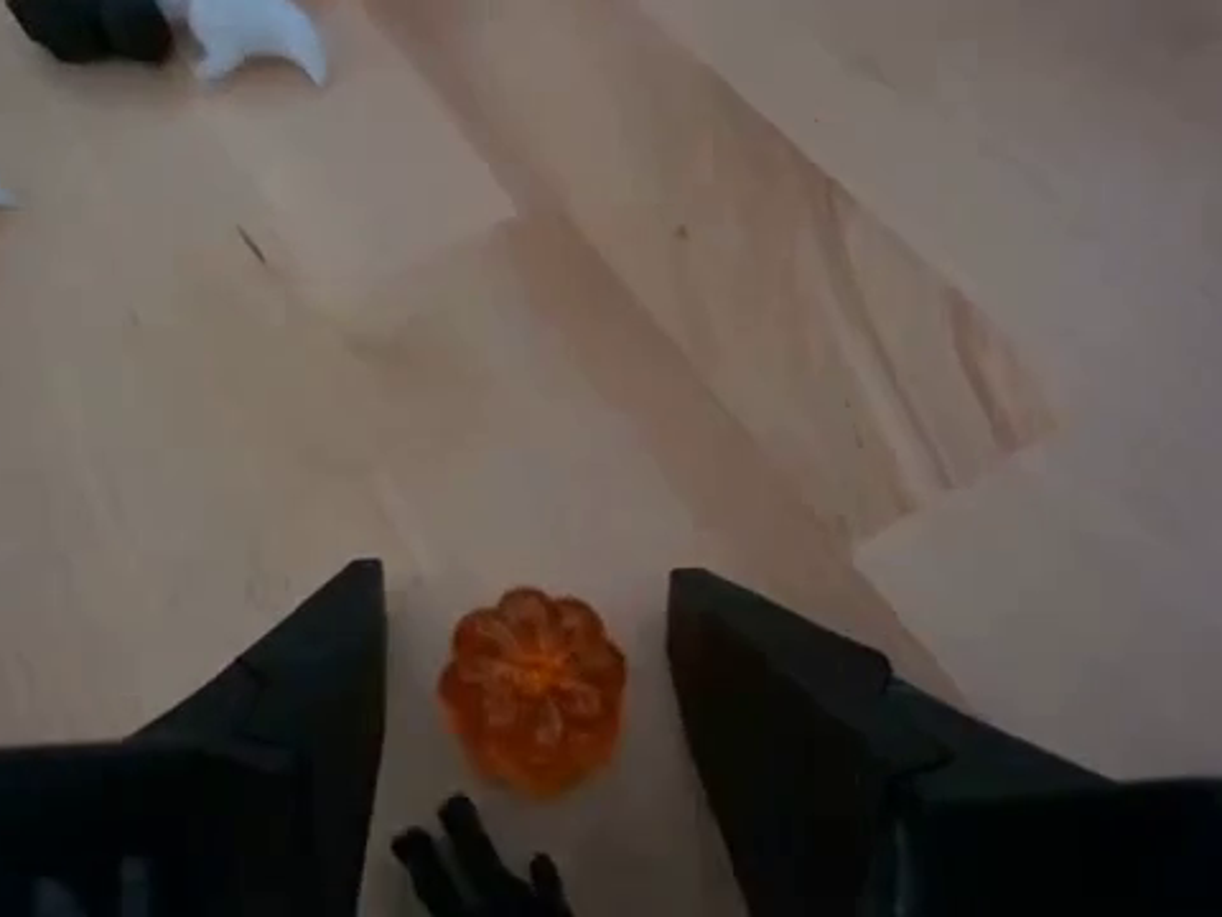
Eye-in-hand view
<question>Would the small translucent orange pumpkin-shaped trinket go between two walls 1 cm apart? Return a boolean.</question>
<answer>false</answer>
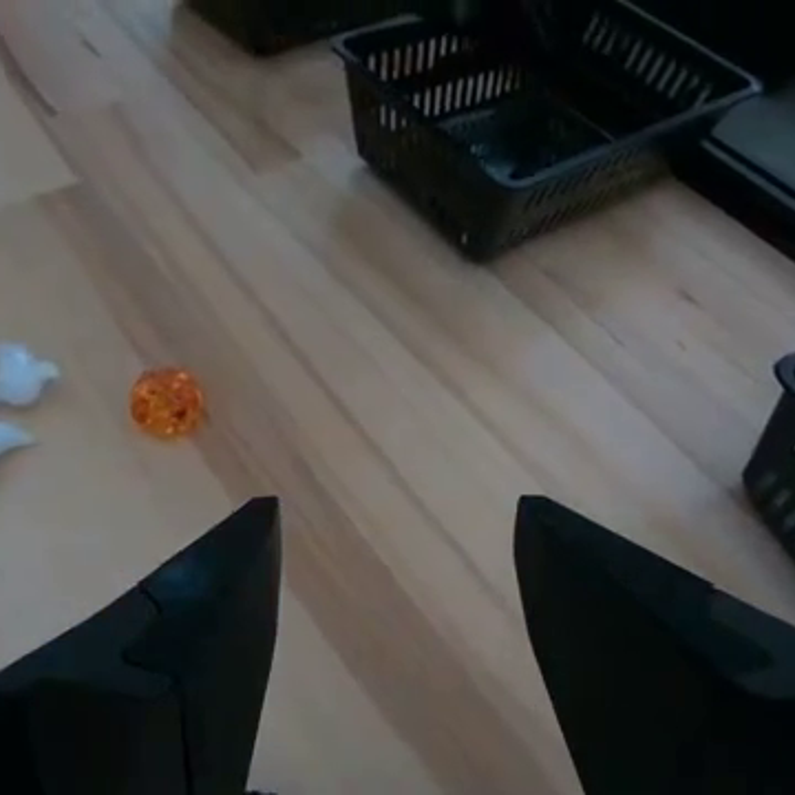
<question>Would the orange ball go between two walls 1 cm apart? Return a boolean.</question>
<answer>false</answer>
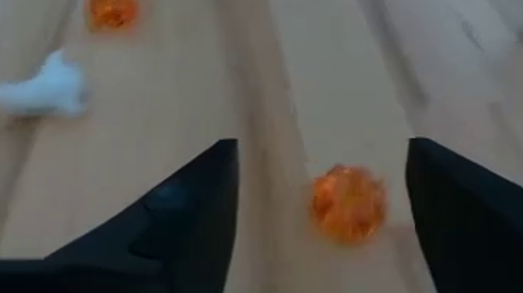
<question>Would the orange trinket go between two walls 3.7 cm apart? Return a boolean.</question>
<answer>true</answer>
